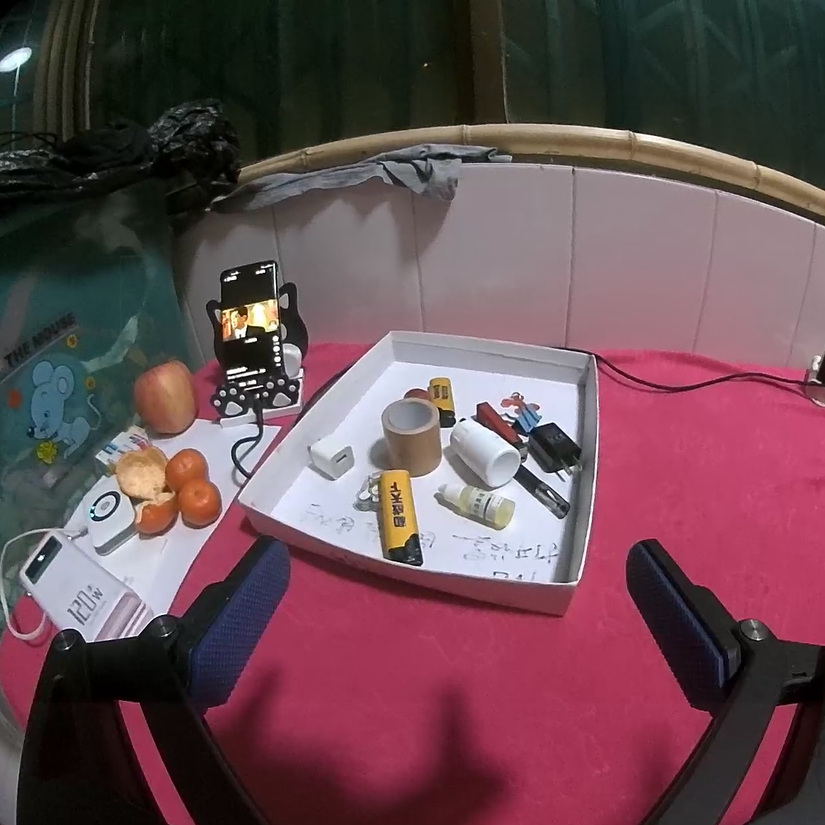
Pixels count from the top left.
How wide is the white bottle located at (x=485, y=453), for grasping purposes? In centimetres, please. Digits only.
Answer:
3.7
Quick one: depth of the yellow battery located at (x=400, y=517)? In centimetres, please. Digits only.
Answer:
28.5
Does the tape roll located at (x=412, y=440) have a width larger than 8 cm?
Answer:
No.
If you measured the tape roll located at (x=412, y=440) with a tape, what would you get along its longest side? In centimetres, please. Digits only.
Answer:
6.8
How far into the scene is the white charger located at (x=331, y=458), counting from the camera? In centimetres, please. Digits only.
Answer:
33.0
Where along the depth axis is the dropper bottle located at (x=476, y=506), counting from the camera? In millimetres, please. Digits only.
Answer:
298
